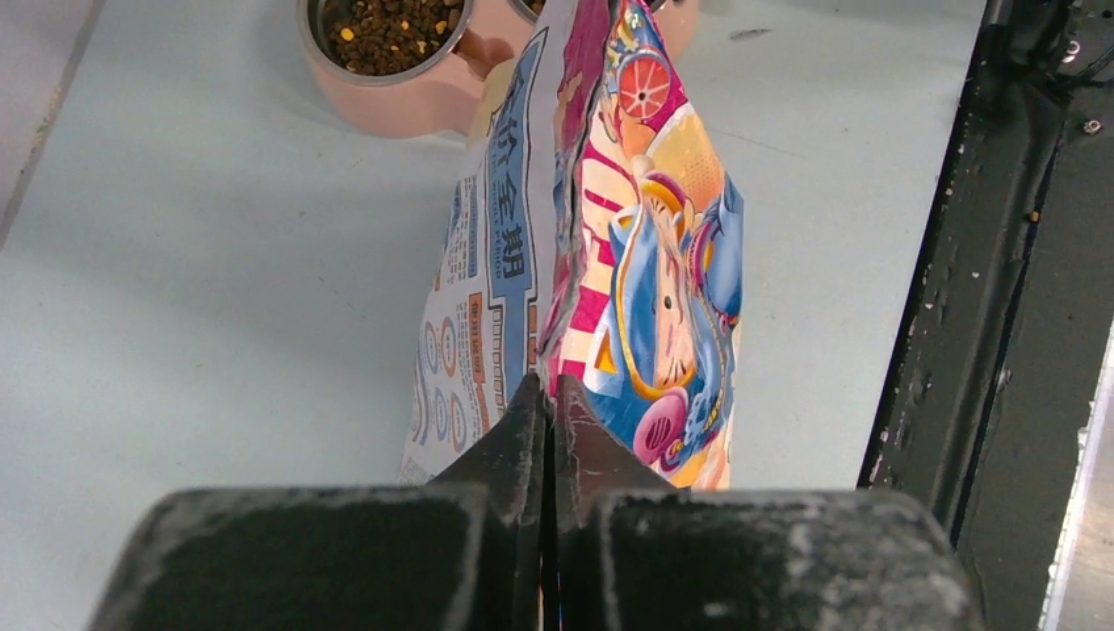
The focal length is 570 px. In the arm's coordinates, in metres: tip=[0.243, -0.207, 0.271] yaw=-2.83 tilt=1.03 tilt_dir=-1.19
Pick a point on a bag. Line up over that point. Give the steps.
Bag: at (590, 281)
Going straight down, the gripper lands at: (601, 393)
Gap right in the picture ≈ 0.010 m
Gap up in the picture ≈ 0.027 m
Picture right, in the arm's axes = (cos(yaw), sin(yaw)) = (cos(-2.83), sin(-2.83)) = (-0.952, -0.307)
Picture up, in the arm's axes = (-sin(yaw), cos(yaw)) = (0.307, -0.952)
Move = gap right * picture right + gap up * picture up = 0.010 * (-0.952, -0.307) + 0.027 * (0.307, -0.952) = (-0.001, -0.029) m
New position = tip + move = (0.243, -0.207) + (-0.001, -0.029) = (0.242, -0.236) m
Length of the move = sqrt((-0.001)^2 + (-0.029)^2) = 0.029 m
Already lined up (within 0.02 m)? 0.029 >= 0.02, so no
